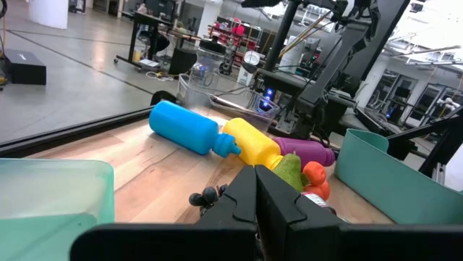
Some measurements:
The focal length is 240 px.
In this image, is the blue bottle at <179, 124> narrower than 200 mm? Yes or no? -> yes
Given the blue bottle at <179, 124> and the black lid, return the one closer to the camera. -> the blue bottle
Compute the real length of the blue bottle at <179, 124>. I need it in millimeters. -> 200 mm
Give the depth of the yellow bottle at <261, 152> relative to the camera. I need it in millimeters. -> 462 mm
